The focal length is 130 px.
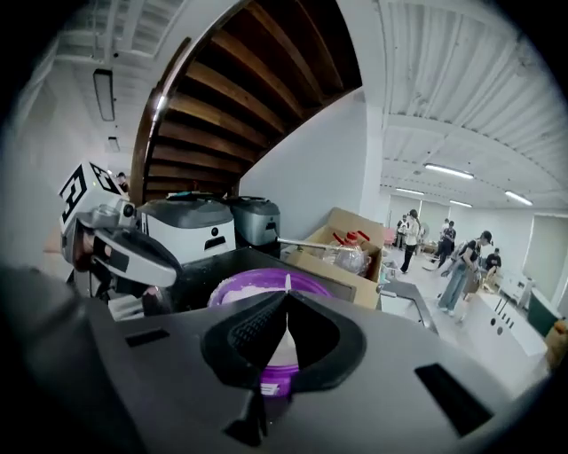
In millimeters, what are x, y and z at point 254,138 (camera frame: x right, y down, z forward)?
(-385, -997, 1356)

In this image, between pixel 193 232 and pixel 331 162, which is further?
pixel 331 162

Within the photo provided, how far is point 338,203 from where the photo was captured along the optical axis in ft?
4.446

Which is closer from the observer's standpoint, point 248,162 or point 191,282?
point 191,282

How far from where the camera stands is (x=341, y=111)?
1.135m

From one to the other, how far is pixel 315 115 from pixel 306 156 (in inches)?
19.67

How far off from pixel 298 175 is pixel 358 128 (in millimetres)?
833

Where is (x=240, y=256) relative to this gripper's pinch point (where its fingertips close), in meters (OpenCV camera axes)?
(-0.217, 0.093, 0.507)

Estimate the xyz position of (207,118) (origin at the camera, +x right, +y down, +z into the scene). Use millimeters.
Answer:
(-688, -920, 863)

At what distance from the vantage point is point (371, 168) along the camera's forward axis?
4.347 ft

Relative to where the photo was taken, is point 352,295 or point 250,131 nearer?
point 352,295

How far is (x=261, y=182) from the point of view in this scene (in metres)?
1.765

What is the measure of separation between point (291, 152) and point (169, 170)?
4.807 feet

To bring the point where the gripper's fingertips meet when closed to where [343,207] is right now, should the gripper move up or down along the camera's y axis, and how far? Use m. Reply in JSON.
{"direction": "up", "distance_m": 0.252}

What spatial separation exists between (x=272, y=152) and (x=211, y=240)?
1385mm

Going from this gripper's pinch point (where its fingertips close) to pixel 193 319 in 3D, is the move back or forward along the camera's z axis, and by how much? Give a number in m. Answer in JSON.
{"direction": "back", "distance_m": 0.059}

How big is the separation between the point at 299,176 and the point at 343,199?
564mm

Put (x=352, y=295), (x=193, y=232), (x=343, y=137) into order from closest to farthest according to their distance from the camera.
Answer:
(x=352, y=295) < (x=193, y=232) < (x=343, y=137)

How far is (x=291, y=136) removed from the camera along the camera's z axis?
1.437 meters

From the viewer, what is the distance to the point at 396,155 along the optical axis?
245.8 cm

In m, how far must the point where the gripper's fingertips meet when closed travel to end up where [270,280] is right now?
0.134

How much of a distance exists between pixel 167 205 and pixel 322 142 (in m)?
1.481

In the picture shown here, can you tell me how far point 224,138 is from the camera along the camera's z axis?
126.5 cm

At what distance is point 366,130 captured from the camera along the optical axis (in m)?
1.089

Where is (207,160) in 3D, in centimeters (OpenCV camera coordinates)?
(-96.2, -78.8, 137.1)

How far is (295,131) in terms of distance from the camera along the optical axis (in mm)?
1400

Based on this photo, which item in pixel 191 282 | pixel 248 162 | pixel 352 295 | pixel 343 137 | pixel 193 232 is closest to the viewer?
pixel 191 282
